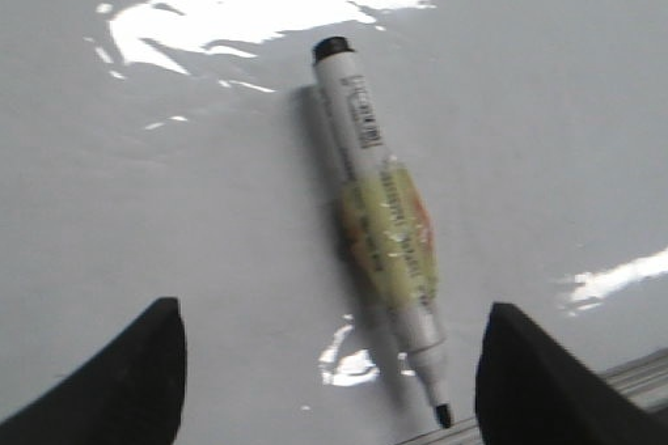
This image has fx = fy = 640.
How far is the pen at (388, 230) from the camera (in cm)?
20.9
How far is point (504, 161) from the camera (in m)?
0.25
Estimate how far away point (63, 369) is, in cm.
19.7
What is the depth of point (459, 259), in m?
0.24
